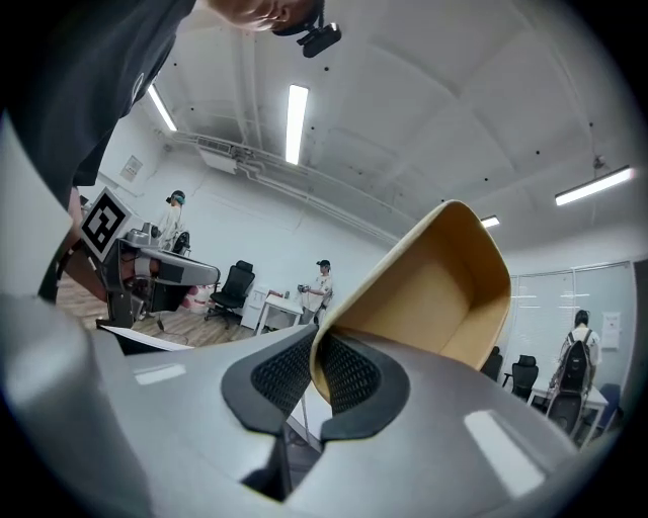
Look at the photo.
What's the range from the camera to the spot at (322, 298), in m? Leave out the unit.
2.776

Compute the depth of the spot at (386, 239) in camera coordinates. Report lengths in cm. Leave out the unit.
359.1

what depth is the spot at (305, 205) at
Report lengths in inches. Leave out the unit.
142.6

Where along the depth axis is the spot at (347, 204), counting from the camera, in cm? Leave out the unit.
385.0

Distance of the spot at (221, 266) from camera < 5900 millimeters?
Yes

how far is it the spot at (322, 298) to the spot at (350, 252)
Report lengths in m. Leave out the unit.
1.467

